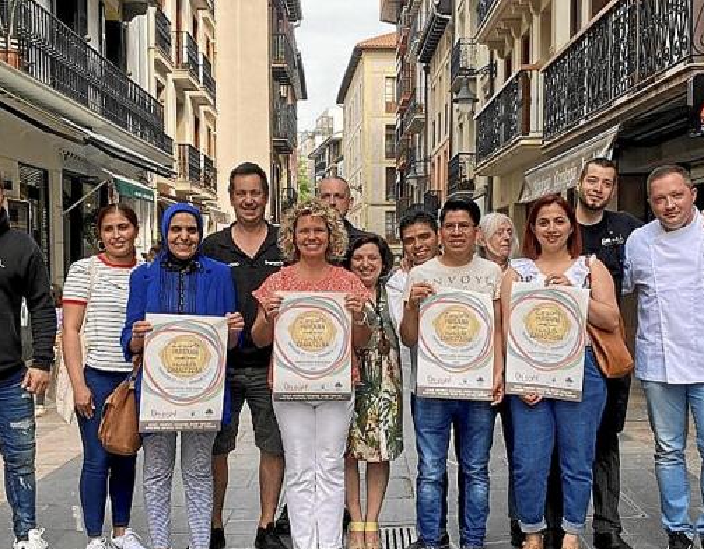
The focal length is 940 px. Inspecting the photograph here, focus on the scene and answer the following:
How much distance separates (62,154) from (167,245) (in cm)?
1405

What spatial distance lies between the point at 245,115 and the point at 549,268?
41423mm

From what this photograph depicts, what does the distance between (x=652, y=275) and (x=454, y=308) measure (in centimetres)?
109

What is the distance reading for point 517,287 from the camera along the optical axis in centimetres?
448

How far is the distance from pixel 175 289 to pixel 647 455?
4.80 meters

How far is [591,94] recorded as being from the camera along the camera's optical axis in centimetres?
1301

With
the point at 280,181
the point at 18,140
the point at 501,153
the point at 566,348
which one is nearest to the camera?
the point at 566,348

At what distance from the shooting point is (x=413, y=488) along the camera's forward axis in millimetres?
6687

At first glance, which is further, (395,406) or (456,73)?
(456,73)

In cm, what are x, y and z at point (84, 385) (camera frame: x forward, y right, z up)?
(473, -135, -56)

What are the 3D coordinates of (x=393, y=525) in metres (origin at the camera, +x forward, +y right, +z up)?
(5.71, 0.26, -1.54)

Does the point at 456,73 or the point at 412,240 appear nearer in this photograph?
the point at 412,240

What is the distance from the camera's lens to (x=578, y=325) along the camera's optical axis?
4.44 meters

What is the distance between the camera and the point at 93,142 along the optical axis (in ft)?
43.3

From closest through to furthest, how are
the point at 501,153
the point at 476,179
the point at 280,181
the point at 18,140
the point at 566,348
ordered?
the point at 566,348, the point at 18,140, the point at 501,153, the point at 476,179, the point at 280,181

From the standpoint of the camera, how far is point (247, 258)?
16.4ft

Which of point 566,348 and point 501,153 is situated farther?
point 501,153

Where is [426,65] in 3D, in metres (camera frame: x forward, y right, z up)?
(41.74, 3.31, 9.33)

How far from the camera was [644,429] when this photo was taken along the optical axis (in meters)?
8.98

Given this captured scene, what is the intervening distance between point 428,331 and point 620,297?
1.32m

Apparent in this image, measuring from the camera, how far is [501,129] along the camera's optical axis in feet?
65.5

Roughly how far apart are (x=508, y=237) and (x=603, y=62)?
8.12 meters

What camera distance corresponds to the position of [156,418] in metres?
4.41
